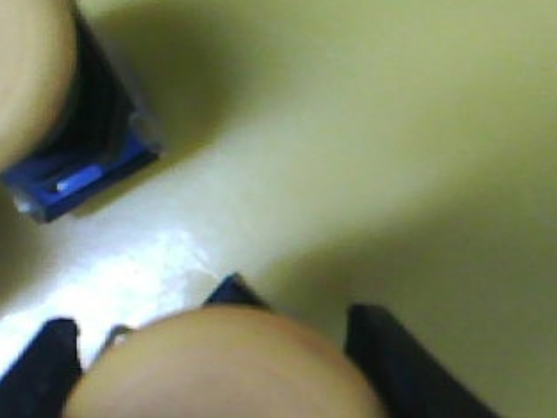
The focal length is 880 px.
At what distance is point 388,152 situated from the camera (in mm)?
188

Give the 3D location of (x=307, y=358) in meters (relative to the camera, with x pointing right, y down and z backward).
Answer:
(0.003, 0.015, -0.092)

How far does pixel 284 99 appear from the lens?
18.9cm

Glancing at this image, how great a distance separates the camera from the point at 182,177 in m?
0.190

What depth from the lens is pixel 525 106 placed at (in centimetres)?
18.7

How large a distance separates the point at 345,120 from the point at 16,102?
0.090 meters

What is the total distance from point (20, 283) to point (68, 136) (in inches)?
1.98

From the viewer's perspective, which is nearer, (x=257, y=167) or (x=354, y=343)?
(x=354, y=343)

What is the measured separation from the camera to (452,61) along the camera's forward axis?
188 mm

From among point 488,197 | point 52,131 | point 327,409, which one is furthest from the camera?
point 488,197

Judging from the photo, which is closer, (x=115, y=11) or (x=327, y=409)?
(x=327, y=409)

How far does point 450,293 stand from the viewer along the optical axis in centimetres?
18.6

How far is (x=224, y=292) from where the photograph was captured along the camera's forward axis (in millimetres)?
162

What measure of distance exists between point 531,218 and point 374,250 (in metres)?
0.032

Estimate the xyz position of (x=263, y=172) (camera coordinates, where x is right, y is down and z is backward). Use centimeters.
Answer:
(-0.3, -0.8, -18.9)

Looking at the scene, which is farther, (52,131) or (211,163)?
(211,163)

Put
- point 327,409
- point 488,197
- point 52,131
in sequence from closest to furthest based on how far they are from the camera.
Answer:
point 327,409 → point 52,131 → point 488,197

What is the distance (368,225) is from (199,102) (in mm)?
45

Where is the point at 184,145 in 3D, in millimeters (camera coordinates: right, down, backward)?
(-20, -14, -190)

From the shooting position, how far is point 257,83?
190mm

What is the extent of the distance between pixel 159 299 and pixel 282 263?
0.090 feet

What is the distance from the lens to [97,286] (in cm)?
18.9
